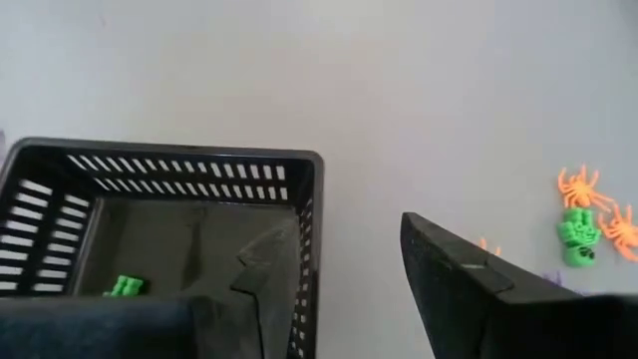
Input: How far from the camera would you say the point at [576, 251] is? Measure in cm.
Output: 18.6
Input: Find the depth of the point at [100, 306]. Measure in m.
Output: 0.034
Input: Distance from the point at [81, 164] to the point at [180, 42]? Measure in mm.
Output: 127
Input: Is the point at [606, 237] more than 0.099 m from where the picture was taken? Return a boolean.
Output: true
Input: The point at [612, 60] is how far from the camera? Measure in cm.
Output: 24.3
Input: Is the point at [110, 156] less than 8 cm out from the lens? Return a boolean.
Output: false
